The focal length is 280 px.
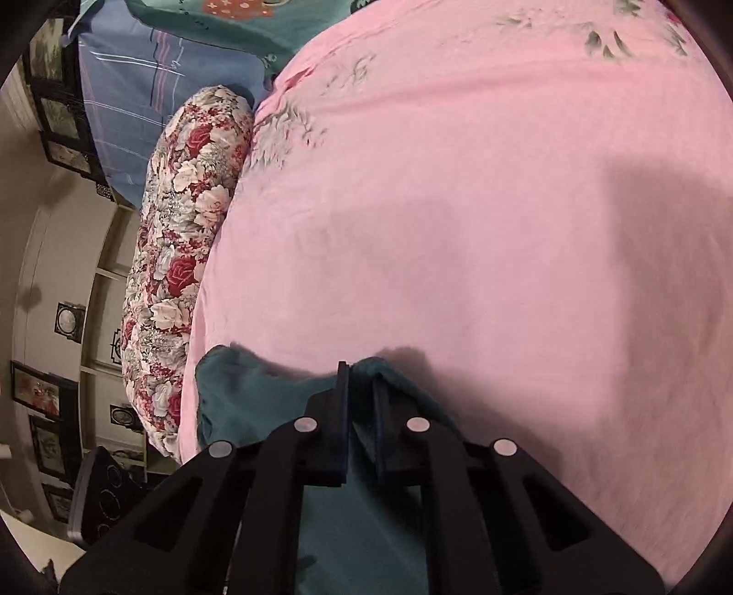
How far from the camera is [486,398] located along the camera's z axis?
0.088 meters

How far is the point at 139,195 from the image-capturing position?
106.0 centimetres

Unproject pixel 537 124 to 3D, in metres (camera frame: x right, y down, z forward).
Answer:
(0.078, -0.078, 0.089)

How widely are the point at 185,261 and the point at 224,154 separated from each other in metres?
0.220

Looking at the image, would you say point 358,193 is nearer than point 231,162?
Yes

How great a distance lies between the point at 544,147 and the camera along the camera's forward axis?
87mm

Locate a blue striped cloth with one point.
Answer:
[137, 92]

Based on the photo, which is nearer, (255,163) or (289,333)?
(289,333)

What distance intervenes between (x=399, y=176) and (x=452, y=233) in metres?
0.056

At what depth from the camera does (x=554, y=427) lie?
0.220ft

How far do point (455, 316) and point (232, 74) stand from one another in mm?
630

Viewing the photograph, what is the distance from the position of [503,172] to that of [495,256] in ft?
0.129

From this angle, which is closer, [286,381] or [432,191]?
[432,191]

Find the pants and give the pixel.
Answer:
(257,398)

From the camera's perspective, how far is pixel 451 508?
0.147 ft

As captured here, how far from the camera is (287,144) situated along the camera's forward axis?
31.4cm

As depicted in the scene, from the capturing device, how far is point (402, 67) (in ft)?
0.569

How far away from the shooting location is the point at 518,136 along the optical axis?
9.7 cm

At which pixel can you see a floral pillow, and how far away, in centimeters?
(183, 256), 42.9 centimeters

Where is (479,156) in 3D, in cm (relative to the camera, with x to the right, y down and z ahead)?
(5.5, -6.6, 11.1)
